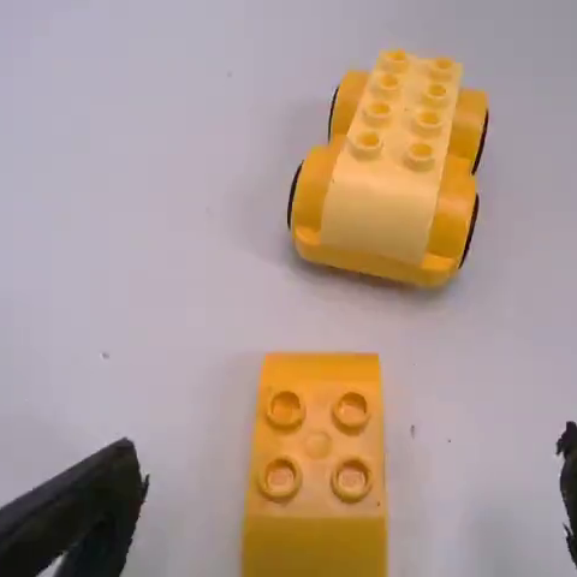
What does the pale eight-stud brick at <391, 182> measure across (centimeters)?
Roughly 3.1 centimeters
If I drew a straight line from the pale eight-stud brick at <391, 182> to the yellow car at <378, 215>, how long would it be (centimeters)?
Roughly 1.1 centimeters
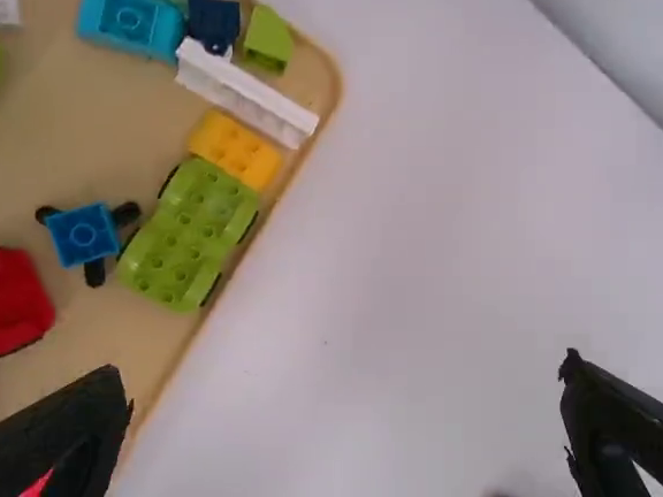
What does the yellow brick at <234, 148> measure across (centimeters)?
Roughly 3.3 centimeters
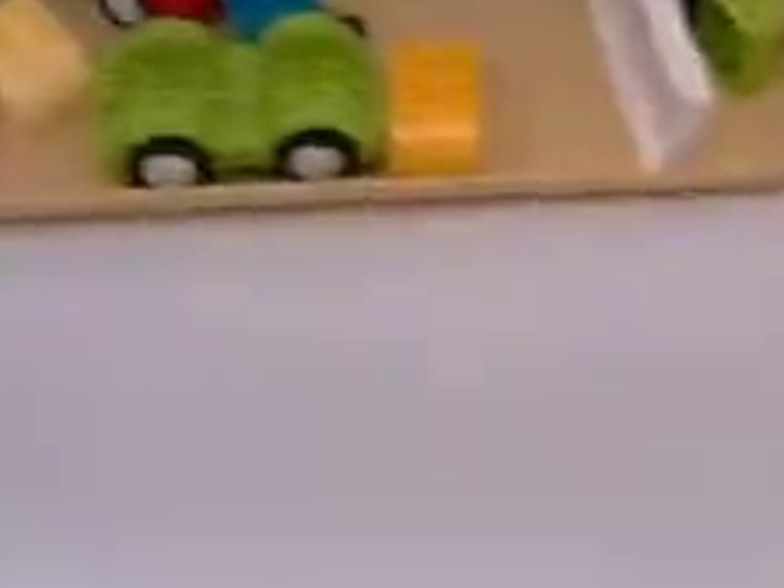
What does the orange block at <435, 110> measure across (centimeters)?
Roughly 3.3 centimeters
